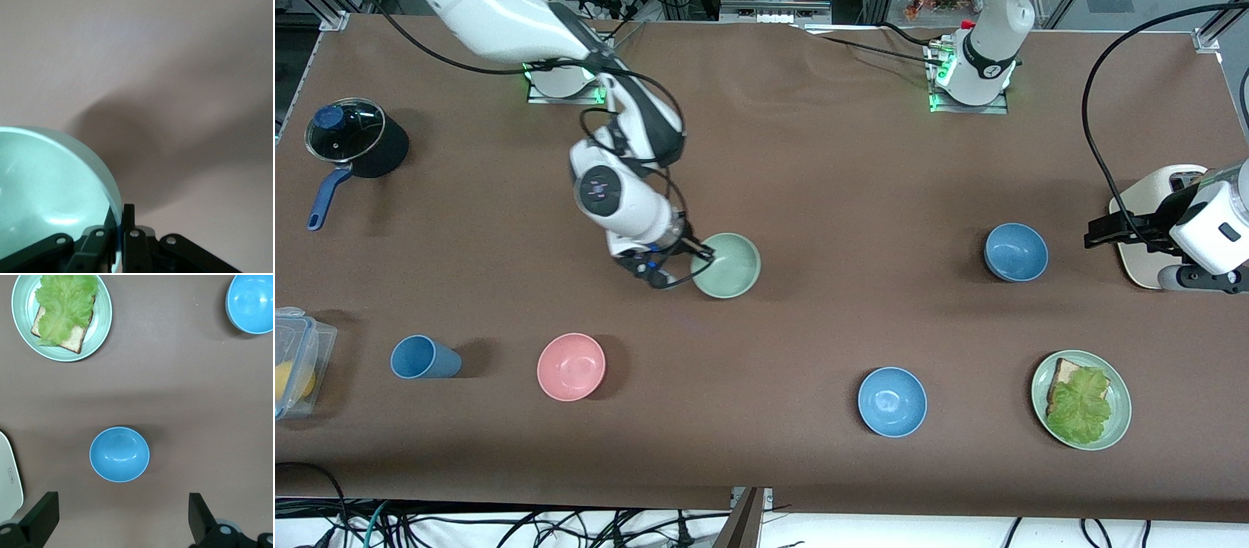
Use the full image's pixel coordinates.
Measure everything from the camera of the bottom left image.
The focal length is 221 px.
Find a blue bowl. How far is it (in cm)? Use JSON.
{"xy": [119, 454], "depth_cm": 54.4}
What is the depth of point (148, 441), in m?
0.54
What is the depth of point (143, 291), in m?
0.45
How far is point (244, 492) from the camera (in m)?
0.58
